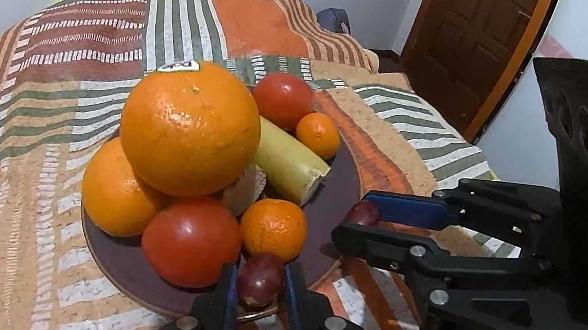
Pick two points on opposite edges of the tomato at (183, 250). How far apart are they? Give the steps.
Actual size: about 4.7 cm
Endpoints: (158, 274), (227, 209)
Size in the image = sqrt((227 - 158)^2 + (274 - 209)^2) = 95 px
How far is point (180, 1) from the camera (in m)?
0.34
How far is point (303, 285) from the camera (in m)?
0.10
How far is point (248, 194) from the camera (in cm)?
16.4
